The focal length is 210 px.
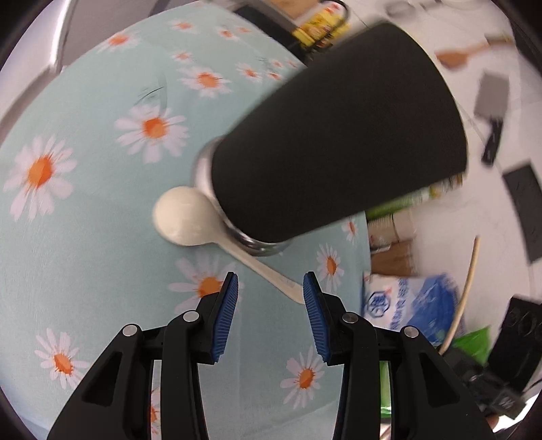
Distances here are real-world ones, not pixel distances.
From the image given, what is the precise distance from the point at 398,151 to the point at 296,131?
0.047m

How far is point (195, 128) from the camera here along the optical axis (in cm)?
16.1

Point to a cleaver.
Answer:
(491,102)

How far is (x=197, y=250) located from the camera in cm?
13.6

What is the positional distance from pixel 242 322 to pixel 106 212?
119mm

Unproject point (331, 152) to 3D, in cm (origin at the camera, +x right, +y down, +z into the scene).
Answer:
(2.6, -3.2, 8.5)

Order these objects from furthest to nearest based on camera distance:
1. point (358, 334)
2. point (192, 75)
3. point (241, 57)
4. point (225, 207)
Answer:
point (241, 57)
point (192, 75)
point (225, 207)
point (358, 334)

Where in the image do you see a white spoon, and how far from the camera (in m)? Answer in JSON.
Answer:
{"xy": [190, 220], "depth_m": 0.126}

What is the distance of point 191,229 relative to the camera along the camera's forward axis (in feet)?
0.416

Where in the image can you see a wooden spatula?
(464, 56)

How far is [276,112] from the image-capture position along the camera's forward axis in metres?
0.096

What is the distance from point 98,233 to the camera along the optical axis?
0.091 m

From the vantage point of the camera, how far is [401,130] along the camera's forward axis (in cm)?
6.4

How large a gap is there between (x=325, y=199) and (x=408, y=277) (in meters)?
0.257

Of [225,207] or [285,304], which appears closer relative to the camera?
[225,207]

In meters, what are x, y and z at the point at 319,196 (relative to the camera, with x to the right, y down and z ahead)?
(0.024, -0.015, 0.103)

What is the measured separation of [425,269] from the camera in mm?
293

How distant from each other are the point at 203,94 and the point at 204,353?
0.222 metres

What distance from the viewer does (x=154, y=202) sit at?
0.123m

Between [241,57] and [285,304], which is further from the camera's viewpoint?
[241,57]
